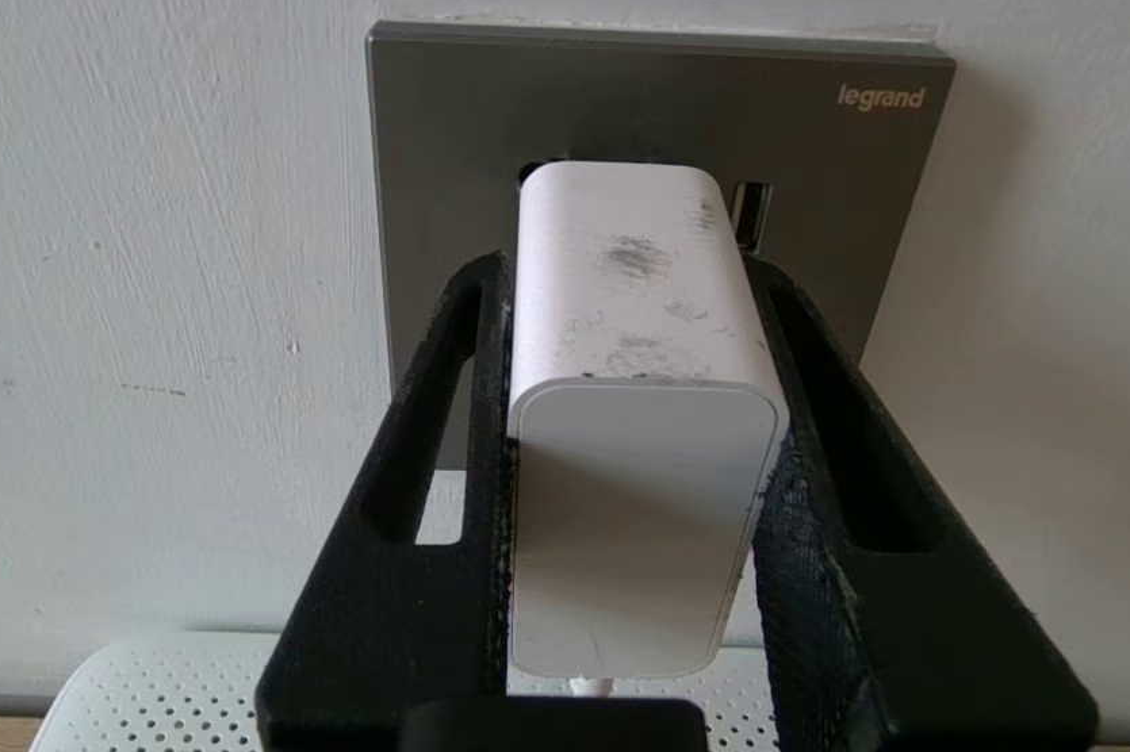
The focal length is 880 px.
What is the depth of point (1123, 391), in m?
0.168
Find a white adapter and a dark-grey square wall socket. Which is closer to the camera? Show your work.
White adapter: at (647, 418), depth ≈ 9.2 cm
Dark-grey square wall socket: at (804, 116), depth ≈ 12.7 cm
Depths: 9.2 < 12.7
Closer to the camera: white adapter
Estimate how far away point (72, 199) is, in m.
0.148
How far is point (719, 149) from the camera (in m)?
0.130
